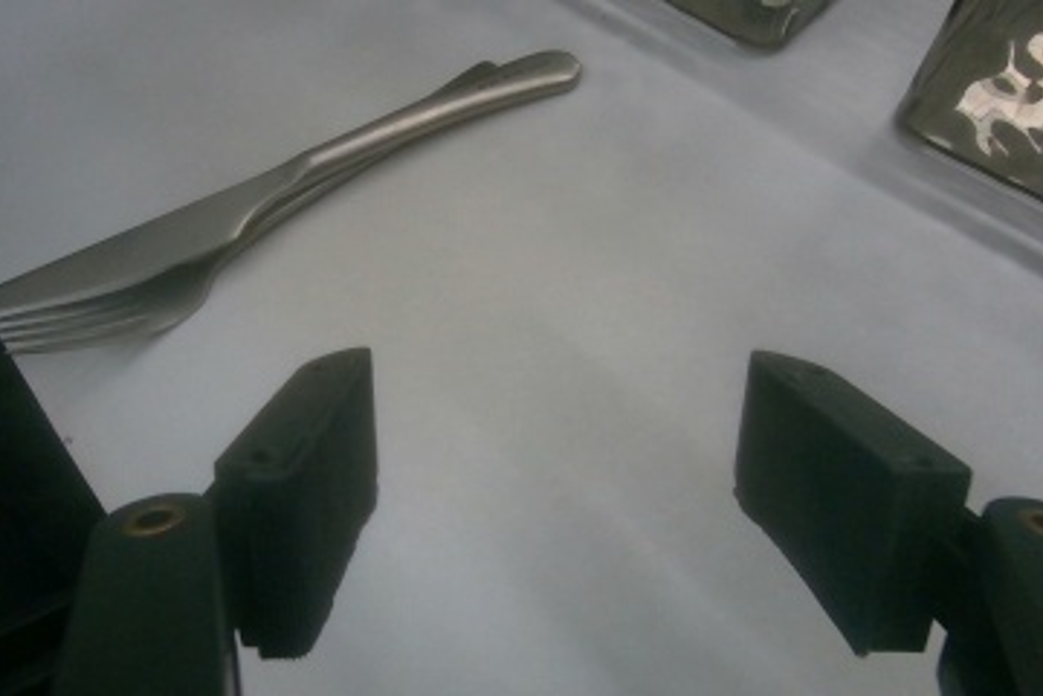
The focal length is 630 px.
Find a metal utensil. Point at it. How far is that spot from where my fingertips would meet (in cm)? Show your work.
Where the fingertips would meet: pixel (549, 396), depth ≈ 11.2 cm
Metal utensil: pixel (186, 236), depth ≈ 20.9 cm
Ahead = object depth - fingertip depth = 20.9 - 11.2 = 9.7 cm
Right of the fingertips ≈ -11.3 cm
Down from the fingertips ≈ -4.6 cm
Total distance = sqrt(ahead^2 + right^2 + down^2) = sqrt(9.7^2 + (-11.3)^2 + (-4.6)^2) = 15.6 cm
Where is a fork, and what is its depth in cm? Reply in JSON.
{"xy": [114, 303], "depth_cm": 20.7}
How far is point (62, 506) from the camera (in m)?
0.221
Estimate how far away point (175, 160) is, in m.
0.248
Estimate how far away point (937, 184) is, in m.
0.195
